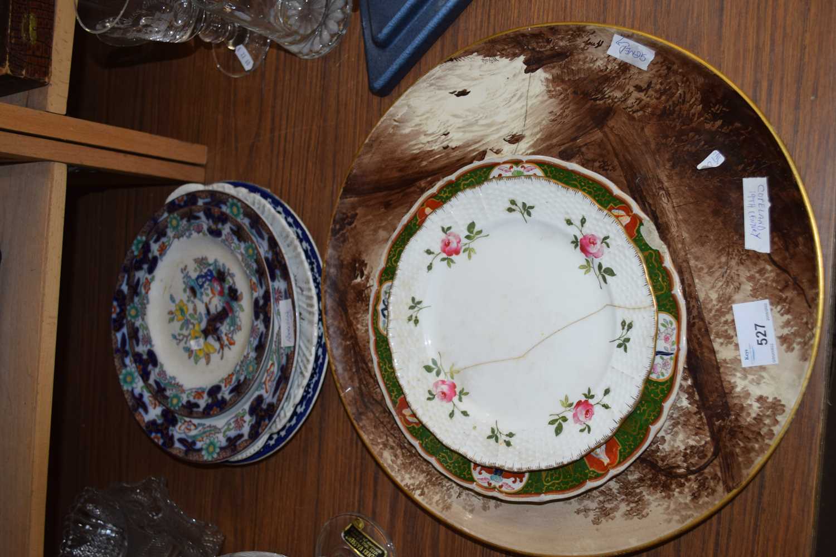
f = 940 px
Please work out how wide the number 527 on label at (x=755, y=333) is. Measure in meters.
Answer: 0.025 m
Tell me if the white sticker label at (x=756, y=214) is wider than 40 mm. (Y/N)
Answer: N
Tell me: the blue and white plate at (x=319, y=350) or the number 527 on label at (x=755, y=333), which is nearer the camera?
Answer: the number 527 on label
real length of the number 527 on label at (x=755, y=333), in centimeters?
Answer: 4.3 cm
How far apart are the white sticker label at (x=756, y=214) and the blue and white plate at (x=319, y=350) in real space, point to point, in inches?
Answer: 14.6 in
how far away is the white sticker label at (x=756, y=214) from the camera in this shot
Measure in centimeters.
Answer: 63.6 cm
